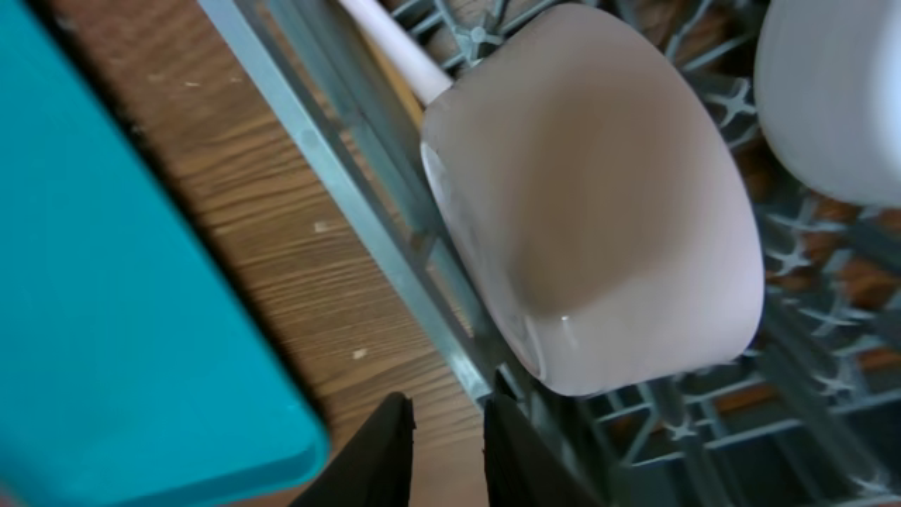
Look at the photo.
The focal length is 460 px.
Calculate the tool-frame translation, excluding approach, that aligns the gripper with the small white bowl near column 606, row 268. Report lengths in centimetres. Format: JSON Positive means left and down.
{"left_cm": -3.9, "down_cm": -2.1}
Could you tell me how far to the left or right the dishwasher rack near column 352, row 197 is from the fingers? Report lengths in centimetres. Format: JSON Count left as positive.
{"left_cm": 2.9}
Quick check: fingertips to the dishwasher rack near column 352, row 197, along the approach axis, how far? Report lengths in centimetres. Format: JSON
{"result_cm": 6.4}
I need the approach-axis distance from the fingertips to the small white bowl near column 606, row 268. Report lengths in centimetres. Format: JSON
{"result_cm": 2.9}
